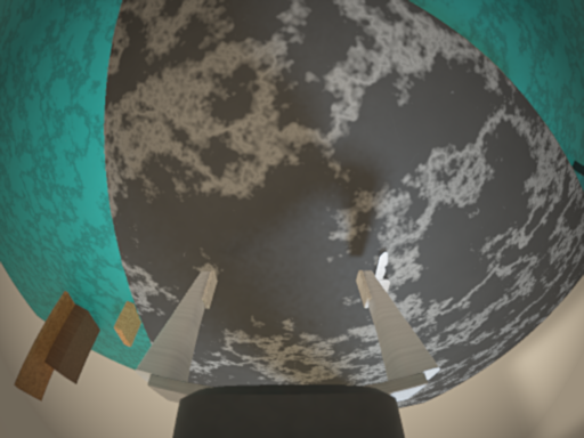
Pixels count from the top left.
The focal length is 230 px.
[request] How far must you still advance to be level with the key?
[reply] 1.0 cm
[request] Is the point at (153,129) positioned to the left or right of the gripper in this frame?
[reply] Left
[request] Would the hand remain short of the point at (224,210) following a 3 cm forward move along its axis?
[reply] Nope
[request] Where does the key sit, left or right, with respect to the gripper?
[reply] Right
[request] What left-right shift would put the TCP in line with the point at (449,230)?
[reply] Right: 11.2 cm
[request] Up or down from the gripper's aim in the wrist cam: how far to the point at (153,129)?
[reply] Up: 8.8 cm
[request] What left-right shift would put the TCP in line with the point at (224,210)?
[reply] Left: 3.4 cm
